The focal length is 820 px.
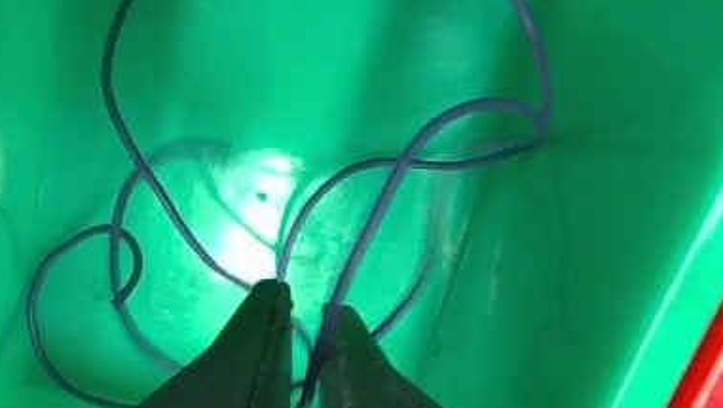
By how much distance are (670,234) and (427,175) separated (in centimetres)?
7.7

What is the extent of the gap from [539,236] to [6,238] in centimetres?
10.3

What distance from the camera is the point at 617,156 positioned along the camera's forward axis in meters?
0.135

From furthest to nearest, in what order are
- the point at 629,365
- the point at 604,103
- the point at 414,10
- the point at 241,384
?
1. the point at 414,10
2. the point at 604,103
3. the point at 629,365
4. the point at 241,384

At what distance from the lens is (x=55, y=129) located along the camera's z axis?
0.172 m

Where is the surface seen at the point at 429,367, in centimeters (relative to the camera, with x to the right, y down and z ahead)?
(1.7, 4.1, 20.7)

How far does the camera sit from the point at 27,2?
0.136m

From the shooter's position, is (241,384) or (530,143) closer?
(241,384)

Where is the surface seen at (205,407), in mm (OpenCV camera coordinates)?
(-17, 22, 87)

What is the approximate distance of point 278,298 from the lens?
0.134 m

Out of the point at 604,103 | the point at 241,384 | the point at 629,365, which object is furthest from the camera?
the point at 604,103

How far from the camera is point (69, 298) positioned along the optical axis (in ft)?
0.630

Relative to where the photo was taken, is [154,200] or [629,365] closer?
[629,365]

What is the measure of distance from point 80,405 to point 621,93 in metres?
0.149

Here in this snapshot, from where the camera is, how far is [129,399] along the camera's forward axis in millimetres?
208

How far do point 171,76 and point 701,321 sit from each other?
11.2 centimetres

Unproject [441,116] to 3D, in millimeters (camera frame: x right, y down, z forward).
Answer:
(17, -19, 180)

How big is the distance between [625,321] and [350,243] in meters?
0.082

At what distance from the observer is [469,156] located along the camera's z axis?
0.607 feet

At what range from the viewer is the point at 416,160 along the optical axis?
18.4 centimetres

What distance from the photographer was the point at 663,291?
0.117 meters

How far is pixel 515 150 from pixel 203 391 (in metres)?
0.106
